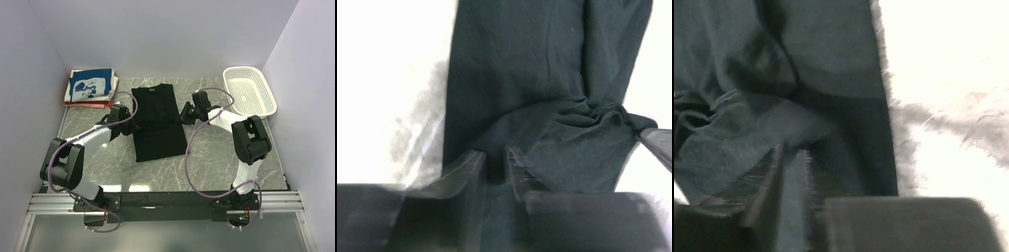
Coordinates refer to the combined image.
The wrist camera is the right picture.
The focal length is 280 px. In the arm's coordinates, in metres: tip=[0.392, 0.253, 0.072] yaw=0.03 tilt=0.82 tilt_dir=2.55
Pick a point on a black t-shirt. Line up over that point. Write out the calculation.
Black t-shirt: at (804, 38)
Where the gripper would land: (833, 125)
Error right in the image ~ -0.030 m
Error up in the image ~ 0.049 m
Image right, in the arm's axes = (cos(yaw), sin(yaw)) = (cos(0.03), sin(0.03)) = (1.000, 0.030)
Image up, in the arm's axes = (-sin(yaw), cos(yaw)) = (-0.030, 1.000)
Move = error right * image right + error up * image up = -0.030 * (1.000, 0.030) + 0.049 * (-0.030, 1.000) = (-0.031, 0.048) m
Goal = tip + move = (0.392, 0.253) + (-0.031, 0.048) = (0.361, 0.301) m
Distance to move = sqrt((-0.031)**2 + 0.048**2) = 0.057 m
Already lined up (within 0.02 m)? 0.057 >= 0.02, so no
